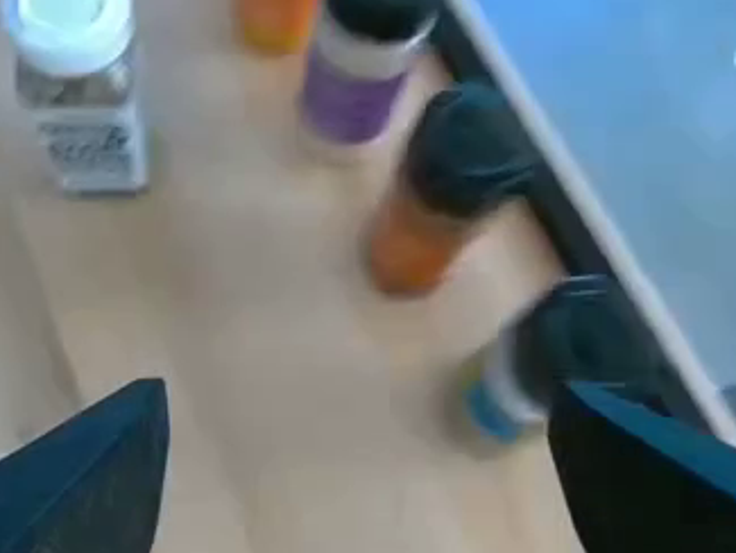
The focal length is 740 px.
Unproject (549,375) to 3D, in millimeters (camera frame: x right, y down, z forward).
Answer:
(56, 31, 239)

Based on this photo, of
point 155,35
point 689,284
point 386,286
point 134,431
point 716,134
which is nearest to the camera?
point 134,431

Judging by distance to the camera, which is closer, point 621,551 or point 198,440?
point 621,551

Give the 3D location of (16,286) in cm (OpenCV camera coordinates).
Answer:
(-17.8, 0.5, 35.6)

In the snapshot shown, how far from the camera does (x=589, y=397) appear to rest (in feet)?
0.33

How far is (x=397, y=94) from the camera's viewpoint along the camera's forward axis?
1.078ft

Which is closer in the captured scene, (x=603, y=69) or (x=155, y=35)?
(x=155, y=35)

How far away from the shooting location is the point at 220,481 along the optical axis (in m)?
0.30

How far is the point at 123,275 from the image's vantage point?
32.6 cm

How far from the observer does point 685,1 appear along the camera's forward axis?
168.1 cm

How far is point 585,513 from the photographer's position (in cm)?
9.8

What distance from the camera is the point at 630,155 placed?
1478 millimetres

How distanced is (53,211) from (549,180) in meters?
0.27

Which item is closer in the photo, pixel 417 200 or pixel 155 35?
pixel 417 200

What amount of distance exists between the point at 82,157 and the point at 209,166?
0.07 m

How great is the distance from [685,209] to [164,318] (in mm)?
1327

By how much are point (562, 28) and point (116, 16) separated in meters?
1.48

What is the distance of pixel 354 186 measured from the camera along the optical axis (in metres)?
0.37

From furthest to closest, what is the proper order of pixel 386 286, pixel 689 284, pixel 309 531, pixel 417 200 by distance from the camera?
pixel 689 284 → pixel 386 286 → pixel 309 531 → pixel 417 200

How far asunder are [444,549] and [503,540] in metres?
0.03

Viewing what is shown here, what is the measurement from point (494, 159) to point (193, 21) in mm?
210

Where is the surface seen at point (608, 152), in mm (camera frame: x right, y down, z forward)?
(457, -238, 1470)

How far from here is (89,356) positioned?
0.31 m
